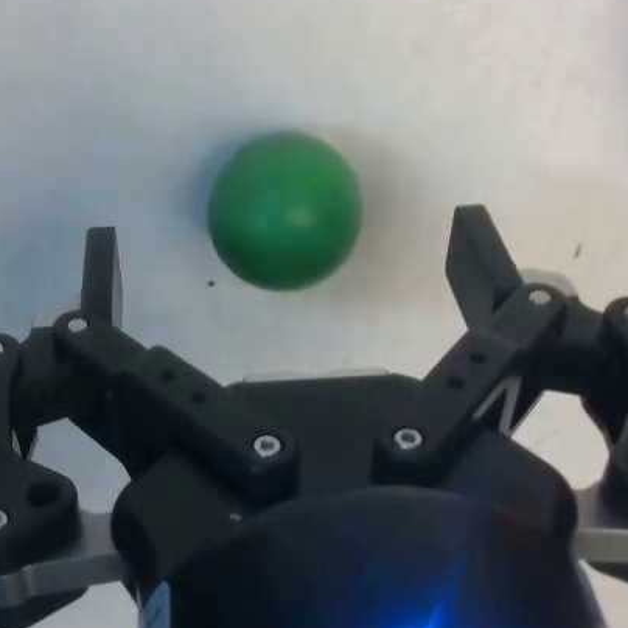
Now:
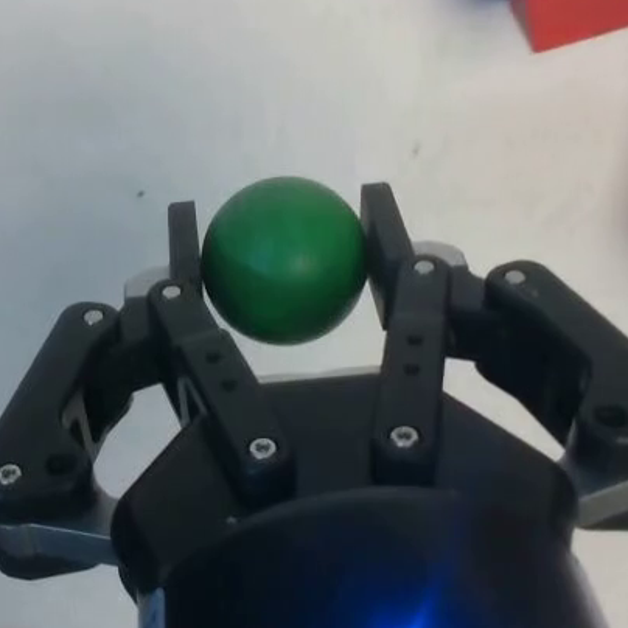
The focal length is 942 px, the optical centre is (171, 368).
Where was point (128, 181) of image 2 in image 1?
[198, 267]
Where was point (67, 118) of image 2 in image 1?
[127, 189]
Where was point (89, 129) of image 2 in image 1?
[154, 204]
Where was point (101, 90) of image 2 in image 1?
[176, 158]
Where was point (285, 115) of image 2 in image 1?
[415, 201]
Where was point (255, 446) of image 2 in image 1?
moved
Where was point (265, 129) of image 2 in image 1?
[386, 216]
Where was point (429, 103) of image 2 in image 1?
[609, 197]
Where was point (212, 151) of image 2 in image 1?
hidden
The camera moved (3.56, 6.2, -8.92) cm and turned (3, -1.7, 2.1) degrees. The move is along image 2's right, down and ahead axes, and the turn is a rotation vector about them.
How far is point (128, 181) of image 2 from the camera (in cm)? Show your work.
Same point in image 1: (198, 267)
Lens distortion: small
With the camera's turn undone = (198, 267) rotated by (-3, 1.7, -2.1) degrees = (223, 315)
Parallax in y = 315 - 181 = 134 px
Pixels from centre = 315 - 368 = -53 px
Depth = (focal length * move down - pixels from centre * move ahead) / parallax = (942 * 6.2 - (-53) * (-8.92)) / 134 = (5840.4 - 472.76) / 134 = 5367.64 / 134 = 40.1 cm
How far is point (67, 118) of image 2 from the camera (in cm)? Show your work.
Same point in image 1: (127, 189)
Lens distortion: small
With the camera's turn undone = (127, 189) rotated by (-3, 1.7, -2.1) degrees = (150, 241)
Parallax in y = 241 - 118 = 123 px
Pixels from centre = 241 - 368 = -127 px
Depth = (focal length * move down - pixels from centre * move ahead) / parallax = (942 * 6.2 - (-127) * (-8.92)) / 123 = (5840.4 - 1132.84) / 123 = 4707.56 / 123 = 38.3 cm
